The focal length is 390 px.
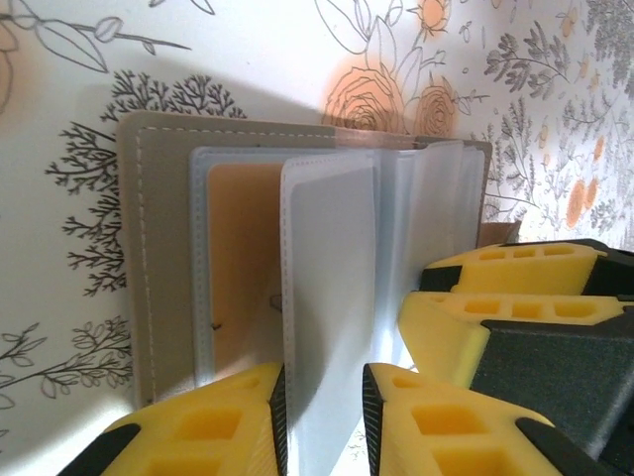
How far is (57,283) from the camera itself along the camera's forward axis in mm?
78

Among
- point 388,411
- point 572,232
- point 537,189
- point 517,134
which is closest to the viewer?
point 388,411

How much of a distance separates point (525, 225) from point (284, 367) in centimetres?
21.2

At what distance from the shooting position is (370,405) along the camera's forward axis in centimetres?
8.5

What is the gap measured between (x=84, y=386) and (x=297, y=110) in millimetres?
87

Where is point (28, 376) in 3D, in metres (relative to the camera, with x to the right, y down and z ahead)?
(-0.060, 0.028, 0.078)

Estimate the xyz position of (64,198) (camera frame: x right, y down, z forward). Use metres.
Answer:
(-0.051, -0.008, 0.076)

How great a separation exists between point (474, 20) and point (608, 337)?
13.3 centimetres

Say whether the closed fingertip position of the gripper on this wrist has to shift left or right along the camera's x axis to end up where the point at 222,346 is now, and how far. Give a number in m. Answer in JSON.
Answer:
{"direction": "left", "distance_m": 0.027}

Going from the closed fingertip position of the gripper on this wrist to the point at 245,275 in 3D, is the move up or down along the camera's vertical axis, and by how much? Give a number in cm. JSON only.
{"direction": "up", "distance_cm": 2.5}

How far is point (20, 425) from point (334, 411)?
0.256 feet

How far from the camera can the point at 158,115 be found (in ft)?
0.274

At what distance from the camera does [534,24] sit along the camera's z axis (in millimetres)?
195

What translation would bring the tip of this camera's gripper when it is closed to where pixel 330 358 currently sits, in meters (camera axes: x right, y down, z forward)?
(0.001, 0.000, 0.016)

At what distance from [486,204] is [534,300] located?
0.098 metres

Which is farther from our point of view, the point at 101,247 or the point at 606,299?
the point at 606,299

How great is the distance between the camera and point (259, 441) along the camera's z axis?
0.061 m

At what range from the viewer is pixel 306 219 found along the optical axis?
9.1cm

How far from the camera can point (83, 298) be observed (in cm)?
8.2

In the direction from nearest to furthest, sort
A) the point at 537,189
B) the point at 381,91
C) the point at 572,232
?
the point at 381,91, the point at 537,189, the point at 572,232

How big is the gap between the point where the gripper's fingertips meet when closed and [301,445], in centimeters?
2.3

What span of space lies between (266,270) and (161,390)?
0.040m

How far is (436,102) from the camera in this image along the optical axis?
15.2 cm

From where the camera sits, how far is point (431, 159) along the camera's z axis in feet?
0.462

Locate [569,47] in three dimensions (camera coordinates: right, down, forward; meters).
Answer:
(0.150, -0.116, 0.231)

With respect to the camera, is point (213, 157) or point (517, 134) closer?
point (213, 157)

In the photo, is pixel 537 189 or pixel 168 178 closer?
pixel 168 178
